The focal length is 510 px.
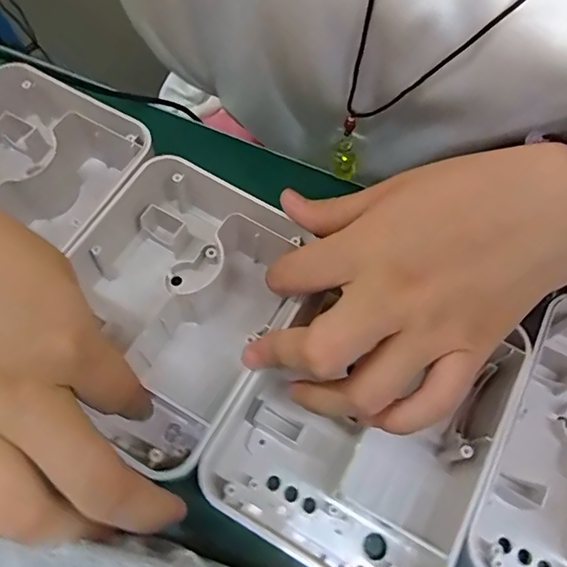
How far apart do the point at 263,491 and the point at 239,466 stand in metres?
0.015

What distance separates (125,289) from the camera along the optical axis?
0.259m

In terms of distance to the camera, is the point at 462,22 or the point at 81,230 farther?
the point at 81,230

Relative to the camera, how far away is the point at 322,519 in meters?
0.223

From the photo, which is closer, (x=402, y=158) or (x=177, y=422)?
(x=177, y=422)

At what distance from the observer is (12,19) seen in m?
0.909

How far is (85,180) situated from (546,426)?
0.268 metres

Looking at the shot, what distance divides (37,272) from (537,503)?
214mm

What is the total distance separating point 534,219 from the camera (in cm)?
18.6

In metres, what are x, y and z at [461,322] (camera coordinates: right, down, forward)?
(0.065, 0.014, 0.189)

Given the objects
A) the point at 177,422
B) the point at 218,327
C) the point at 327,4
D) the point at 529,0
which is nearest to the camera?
the point at 529,0

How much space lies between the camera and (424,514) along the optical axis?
8.82 inches

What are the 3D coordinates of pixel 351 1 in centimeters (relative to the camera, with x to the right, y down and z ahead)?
(2.7, -11.1, 20.0)

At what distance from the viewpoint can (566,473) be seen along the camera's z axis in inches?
9.03

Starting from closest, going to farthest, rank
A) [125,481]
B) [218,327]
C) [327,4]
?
[125,481] → [327,4] → [218,327]

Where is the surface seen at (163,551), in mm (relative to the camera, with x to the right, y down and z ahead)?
(-42, 94, 180)

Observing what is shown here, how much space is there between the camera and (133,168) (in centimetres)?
24.6

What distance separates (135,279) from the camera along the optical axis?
0.262 meters

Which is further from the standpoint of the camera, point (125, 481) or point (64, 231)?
point (64, 231)

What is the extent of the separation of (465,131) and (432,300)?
0.091m

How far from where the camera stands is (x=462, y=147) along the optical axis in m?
0.238

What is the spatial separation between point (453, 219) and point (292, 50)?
106 mm

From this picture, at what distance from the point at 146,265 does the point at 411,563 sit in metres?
0.185
